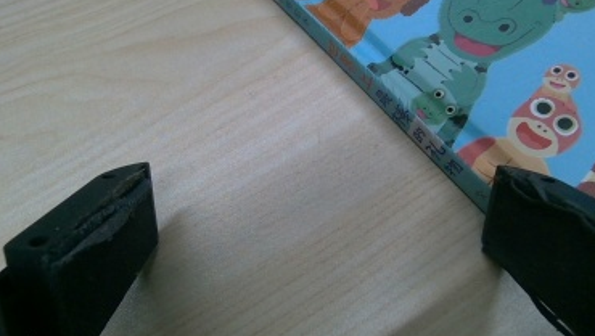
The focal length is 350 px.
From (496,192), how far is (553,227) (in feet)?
0.046

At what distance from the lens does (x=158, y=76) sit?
0.404 ft

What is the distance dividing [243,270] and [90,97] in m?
0.081

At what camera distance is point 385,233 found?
0.101 metres

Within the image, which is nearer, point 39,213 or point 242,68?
point 39,213

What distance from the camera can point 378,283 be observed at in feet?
0.312

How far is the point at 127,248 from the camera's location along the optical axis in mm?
74

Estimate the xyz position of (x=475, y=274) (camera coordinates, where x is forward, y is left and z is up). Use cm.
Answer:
(9.6, -4.8, -2.9)

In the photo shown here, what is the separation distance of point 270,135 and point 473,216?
0.066 metres

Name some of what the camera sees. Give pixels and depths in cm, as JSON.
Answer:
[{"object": "book", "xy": [494, 47], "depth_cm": 11.0}]

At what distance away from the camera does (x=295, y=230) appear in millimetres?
101

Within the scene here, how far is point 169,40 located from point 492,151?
0.116m

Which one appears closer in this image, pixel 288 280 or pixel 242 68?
pixel 288 280

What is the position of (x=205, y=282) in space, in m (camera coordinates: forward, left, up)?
(0.095, 0.025, -0.031)

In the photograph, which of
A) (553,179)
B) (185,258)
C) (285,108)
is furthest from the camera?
(285,108)

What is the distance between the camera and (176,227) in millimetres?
101

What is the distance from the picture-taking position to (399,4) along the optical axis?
13.0cm

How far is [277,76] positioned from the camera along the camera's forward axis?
124 millimetres
